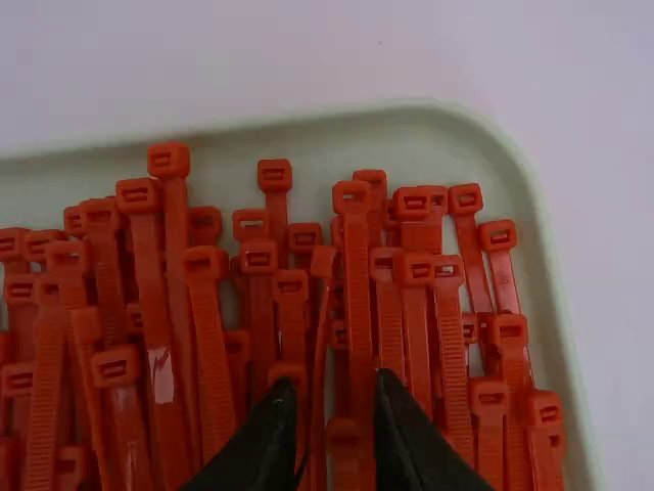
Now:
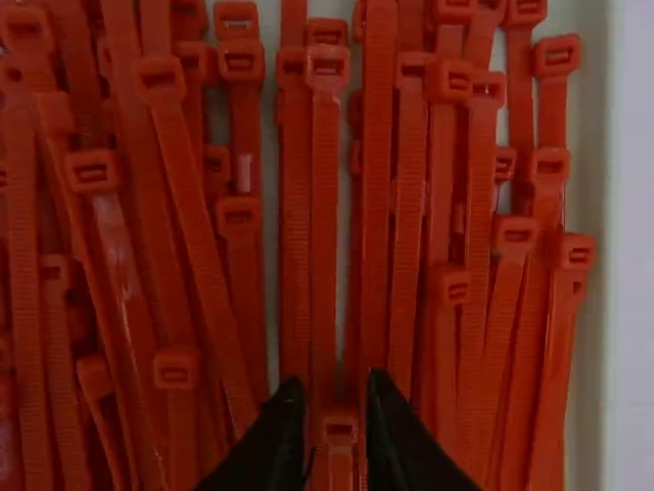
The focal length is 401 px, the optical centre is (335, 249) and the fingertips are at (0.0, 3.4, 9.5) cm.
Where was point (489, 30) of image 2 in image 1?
[438, 220]
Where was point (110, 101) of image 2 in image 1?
[134, 305]
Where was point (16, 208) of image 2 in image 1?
[39, 406]
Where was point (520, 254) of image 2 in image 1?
[497, 415]
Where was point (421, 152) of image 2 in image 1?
[398, 331]
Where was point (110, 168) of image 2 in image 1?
[130, 363]
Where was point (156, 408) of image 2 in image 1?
out of view
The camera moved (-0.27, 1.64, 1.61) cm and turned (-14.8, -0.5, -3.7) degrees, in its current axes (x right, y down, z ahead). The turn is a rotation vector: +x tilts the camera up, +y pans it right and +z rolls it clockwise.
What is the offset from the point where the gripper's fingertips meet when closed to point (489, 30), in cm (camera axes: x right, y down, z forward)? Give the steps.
In image 1: (438, 220)
Lens distortion: small
Corrected for the turn = (438, 220) rotated by (14.8, 0.5, 3.7) degrees = (452, 119)
Parallax in y = 119 - 30 = 89 px
Pixels from centre = 119 - 249 = -130 px
Depth = (focal length × move down - pixels from centre × move ahead) / parallax = (401 × 1.64 - (-130) × 1.61) / 89 = (657.64 - (-209.3)) / 89 = 866.94 / 89 = 9.7 cm
Right of the camera = (x - centre x) × depth / focal length = (489 - 335) × 9.7 / 401 = 3.7 cm
Down from the camera = (y - centre y) × depth / focal length = (30 - 249) × 9.7 / 401 = -5.3 cm
Offset = (right, down, depth) - fingertips = (3.7, -5.3, 9.7) - (0.0, 3.4, 9.5) = (3.7, -8.7, 0.2) cm
Between the fingers? no
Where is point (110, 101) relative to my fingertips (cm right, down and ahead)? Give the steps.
In image 1: (134, 305)
Lens distortion: small
Corrected for the turn = (134, 305) rotated by (14.8, 0.5, 3.7) degrees = (138, 188)
Parallax in y = 188 - 101 = 87 px
Pixels from centre = 188 - 249 = -61 px
Depth = (focal length × move down - pixels from centre × move ahead) / parallax = (401 × 1.64 - (-61) × 1.61) / 87 = (657.64 - (-98.21)) / 87 = 755.85 / 87 = 8.7 cm
Right of the camera = (x - centre x) × depth / focal length = (110 - 335) × 8.7 / 401 = -4.9 cm
Down from the camera = (y - centre y) × depth / focal length = (101 - 249) × 8.7 / 401 = -3.2 cm
Offset = (right, down, depth) - fingertips = (-4.9, -3.2, 8.7) - (0.0, 3.4, 9.5) = (-4.9, -6.6, -0.8) cm
Between the fingers? no
